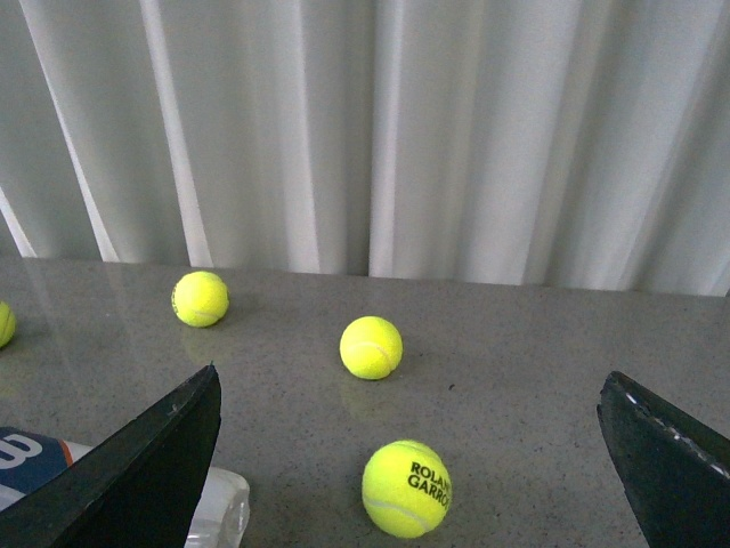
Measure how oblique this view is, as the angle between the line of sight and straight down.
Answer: roughly 60°
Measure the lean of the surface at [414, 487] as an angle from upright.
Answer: roughly 58°
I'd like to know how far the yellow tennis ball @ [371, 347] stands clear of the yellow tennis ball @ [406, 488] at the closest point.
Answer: roughly 124mm
